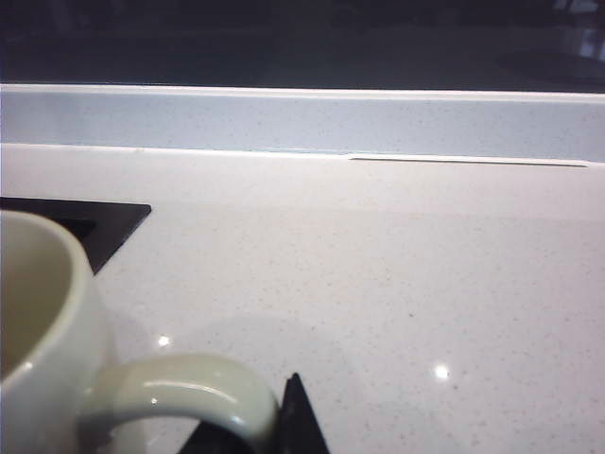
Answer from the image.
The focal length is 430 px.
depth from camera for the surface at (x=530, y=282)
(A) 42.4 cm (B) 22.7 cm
B
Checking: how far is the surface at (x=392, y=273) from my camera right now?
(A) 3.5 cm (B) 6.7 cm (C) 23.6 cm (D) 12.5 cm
C
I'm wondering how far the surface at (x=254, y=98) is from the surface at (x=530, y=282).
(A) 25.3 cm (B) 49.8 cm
A
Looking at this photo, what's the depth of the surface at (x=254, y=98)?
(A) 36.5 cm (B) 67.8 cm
A
